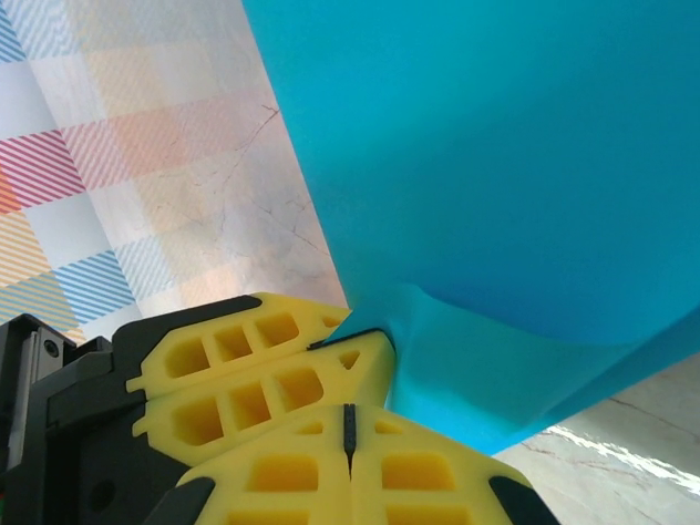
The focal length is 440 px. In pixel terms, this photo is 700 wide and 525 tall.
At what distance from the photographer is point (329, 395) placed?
10.0 centimetres

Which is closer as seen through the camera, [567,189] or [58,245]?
[567,189]

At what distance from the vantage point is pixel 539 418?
8.8cm

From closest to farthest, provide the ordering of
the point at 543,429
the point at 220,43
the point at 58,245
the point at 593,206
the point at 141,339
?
the point at 593,206, the point at 543,429, the point at 141,339, the point at 220,43, the point at 58,245

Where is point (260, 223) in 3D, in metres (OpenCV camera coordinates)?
(-0.034, -0.015, 0.166)

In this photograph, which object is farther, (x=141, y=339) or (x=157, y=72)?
(x=157, y=72)

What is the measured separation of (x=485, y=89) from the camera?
72 millimetres

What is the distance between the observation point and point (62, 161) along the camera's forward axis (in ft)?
1.90

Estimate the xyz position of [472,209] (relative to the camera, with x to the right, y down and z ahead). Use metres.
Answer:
(0.024, -0.010, 0.084)

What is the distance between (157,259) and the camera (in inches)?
13.91

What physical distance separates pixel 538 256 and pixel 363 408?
44 millimetres

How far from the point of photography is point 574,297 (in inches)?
2.93

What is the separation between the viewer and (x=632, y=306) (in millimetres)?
67

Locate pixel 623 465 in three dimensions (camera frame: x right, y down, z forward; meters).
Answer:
(0.051, 0.038, 0.082)

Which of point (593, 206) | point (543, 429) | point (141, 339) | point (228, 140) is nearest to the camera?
point (593, 206)

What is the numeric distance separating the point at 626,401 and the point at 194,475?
7.3 centimetres

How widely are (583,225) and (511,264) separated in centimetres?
1.6

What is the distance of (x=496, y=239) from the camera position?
0.08 metres

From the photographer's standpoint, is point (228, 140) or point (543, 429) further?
point (228, 140)

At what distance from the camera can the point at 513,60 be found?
0.07 meters

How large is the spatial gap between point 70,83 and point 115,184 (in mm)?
89

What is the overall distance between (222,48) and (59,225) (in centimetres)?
57.0

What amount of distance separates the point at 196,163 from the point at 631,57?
17.7cm
